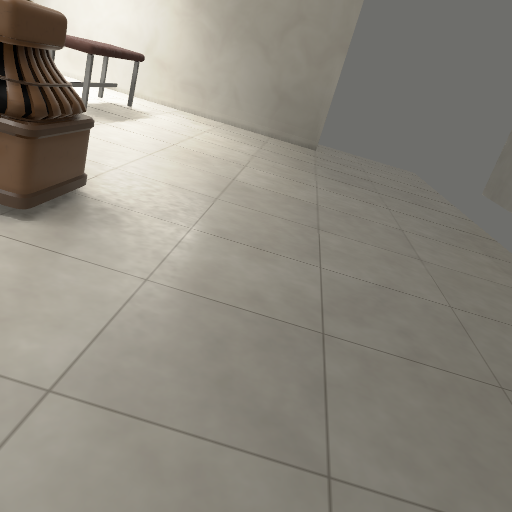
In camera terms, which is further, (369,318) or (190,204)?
(190,204)

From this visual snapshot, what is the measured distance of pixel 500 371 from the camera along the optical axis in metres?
1.61

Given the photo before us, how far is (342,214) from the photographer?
3.14 meters

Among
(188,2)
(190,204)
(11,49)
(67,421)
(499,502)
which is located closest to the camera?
(67,421)

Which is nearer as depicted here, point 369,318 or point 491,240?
point 369,318

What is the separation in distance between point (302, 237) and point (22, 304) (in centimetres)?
148.6

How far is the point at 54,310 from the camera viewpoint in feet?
4.03

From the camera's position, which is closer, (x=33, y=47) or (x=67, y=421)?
(x=67, y=421)

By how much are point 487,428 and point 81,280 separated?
4.021ft

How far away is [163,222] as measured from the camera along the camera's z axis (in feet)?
6.75

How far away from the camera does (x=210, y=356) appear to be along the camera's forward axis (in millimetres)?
1228

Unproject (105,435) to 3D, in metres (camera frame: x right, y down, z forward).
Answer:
(-0.288, 0.344, 0.896)

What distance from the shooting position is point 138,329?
1.25 meters

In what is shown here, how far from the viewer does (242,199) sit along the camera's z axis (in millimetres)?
2786

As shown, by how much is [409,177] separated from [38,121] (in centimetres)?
530.7

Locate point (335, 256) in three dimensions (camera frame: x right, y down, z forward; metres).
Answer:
(0.386, 0.002, 2.277)

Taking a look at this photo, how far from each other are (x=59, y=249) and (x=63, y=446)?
2.787 ft

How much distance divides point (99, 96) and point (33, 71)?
3447mm

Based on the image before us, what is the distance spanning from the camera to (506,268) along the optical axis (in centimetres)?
300.2

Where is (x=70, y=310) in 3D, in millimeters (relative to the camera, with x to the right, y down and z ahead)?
(-494, 145, 1247)

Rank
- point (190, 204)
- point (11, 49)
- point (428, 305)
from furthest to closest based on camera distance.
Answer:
point (190, 204) > point (428, 305) > point (11, 49)

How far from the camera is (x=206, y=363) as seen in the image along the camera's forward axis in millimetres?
1195

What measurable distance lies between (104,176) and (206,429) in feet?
5.90
